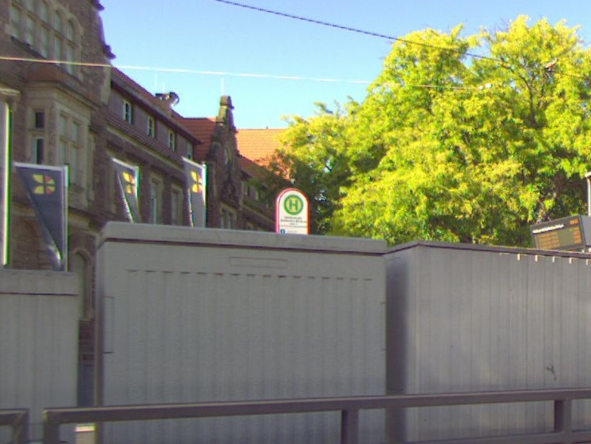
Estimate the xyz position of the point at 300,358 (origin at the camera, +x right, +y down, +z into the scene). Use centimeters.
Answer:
(1, 36, 220)

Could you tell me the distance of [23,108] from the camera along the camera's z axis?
3226cm

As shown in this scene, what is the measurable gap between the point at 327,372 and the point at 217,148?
51203 mm

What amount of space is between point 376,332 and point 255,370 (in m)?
0.36

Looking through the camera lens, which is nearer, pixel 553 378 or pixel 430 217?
pixel 553 378

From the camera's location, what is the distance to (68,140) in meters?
33.3

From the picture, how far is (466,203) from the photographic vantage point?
24.8 meters

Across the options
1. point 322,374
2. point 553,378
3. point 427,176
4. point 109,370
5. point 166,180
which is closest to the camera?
point 109,370

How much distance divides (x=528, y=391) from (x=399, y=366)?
41 centimetres

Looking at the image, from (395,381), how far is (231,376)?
0.51 m

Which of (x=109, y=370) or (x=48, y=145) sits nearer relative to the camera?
(x=109, y=370)

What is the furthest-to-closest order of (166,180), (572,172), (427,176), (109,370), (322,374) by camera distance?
(166,180) → (572,172) → (427,176) → (322,374) → (109,370)

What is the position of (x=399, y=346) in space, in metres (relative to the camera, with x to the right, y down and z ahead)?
(0.32, 0.36, 2.39)

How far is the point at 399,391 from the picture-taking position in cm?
233

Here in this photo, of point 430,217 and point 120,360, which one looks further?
point 430,217

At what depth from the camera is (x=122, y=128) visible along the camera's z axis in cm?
4153

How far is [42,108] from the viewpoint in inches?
1263

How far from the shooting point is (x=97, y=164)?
37.5m

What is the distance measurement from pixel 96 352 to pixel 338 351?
619 mm

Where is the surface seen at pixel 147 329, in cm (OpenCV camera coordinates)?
(-36, 26, 209)

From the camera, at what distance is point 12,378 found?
1981 millimetres

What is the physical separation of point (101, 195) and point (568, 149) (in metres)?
22.4

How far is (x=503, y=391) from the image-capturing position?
2284 millimetres
